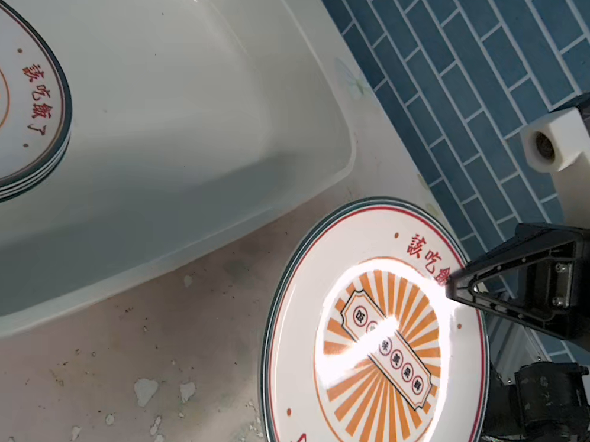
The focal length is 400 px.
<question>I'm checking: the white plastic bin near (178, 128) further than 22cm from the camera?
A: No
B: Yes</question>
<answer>B</answer>
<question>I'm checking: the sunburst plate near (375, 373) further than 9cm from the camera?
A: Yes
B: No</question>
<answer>A</answer>
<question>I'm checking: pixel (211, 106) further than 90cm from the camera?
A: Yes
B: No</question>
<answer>B</answer>
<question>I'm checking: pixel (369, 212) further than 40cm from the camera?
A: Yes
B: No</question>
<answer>B</answer>
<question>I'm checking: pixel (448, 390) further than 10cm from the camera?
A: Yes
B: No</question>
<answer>A</answer>
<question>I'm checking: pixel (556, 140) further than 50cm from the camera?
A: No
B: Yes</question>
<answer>A</answer>
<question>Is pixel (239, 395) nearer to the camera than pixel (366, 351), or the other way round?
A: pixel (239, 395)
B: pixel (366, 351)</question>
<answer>B</answer>
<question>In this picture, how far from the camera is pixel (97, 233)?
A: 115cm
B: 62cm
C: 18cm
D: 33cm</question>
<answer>D</answer>
